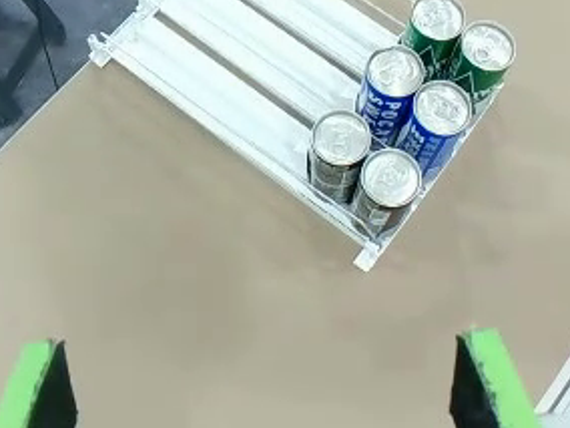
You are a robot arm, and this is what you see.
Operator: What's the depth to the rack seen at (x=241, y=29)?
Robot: 77.5cm
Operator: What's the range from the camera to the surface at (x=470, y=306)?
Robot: 70.2cm
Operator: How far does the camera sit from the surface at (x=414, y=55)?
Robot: 61.7cm
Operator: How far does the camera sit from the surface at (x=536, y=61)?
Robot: 77.5cm
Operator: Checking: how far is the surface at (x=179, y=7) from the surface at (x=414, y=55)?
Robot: 30.0cm
